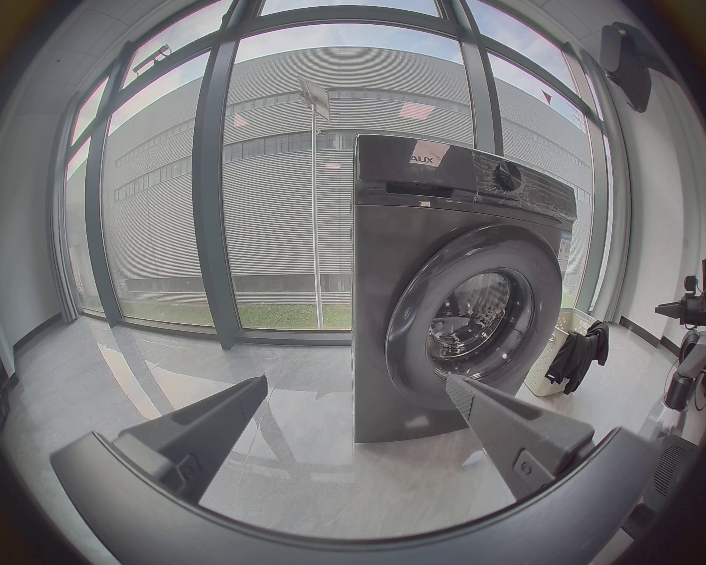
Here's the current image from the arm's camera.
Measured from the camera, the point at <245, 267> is 99.2 centimeters away.
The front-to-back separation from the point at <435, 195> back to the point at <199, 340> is 73.6 centimeters.
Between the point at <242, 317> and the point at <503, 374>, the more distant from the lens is the point at <242, 317>.
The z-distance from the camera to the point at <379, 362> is 39.6 centimeters.
